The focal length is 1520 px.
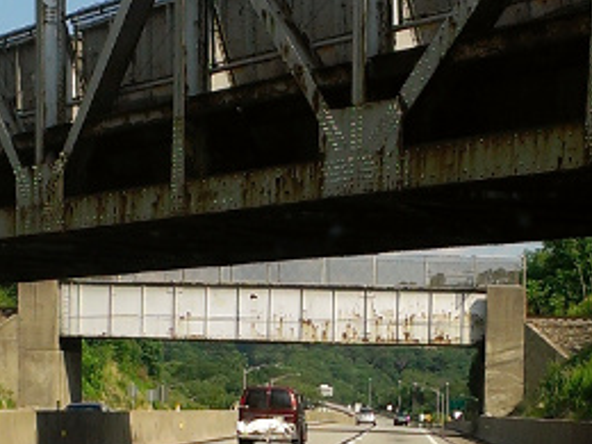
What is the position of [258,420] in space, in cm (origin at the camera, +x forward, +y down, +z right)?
(4205, 544, -103)

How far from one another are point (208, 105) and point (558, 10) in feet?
18.8

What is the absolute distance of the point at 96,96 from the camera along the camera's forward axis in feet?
75.8

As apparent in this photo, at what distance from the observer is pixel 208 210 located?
21.4 metres

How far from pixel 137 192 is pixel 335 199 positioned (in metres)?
4.44

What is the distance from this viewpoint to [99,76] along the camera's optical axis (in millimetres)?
22895

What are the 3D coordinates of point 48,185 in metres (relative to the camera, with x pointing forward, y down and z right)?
(24.33, -0.59, -3.95)

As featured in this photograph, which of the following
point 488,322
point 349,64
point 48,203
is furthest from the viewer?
point 488,322

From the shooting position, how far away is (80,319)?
67661 mm

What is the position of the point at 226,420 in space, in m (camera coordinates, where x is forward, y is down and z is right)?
(58.79, 7.60, -2.67)

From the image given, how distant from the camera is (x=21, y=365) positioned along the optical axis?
68925 millimetres

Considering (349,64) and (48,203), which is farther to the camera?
(48,203)

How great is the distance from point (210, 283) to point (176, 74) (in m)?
42.3

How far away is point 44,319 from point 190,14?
47728 millimetres

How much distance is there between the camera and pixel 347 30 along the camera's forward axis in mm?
21557

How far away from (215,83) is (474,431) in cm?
5320

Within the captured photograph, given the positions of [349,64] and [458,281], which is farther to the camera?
[458,281]

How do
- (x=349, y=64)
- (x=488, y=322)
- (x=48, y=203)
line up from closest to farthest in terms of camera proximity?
(x=349, y=64)
(x=48, y=203)
(x=488, y=322)

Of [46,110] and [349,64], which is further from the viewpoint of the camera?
[46,110]

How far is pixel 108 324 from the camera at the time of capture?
66902mm

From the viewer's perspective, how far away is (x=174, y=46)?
2252 cm

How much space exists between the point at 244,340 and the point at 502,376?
499 inches

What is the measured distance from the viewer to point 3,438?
987 inches
